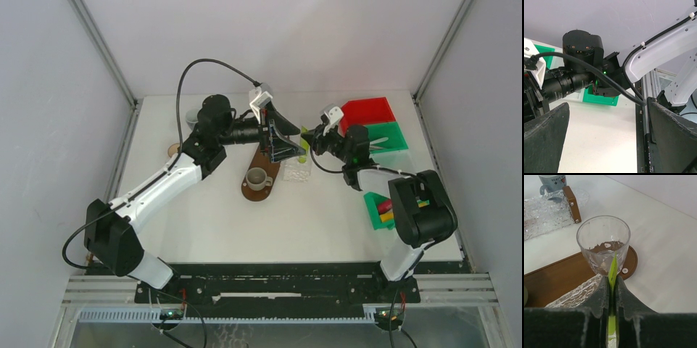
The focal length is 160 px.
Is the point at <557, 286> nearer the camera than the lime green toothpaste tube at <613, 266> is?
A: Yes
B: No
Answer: B: No
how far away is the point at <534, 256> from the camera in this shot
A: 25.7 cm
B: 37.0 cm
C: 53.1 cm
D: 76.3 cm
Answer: B: 37.0 cm
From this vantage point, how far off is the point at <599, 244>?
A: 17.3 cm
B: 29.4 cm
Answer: B: 29.4 cm
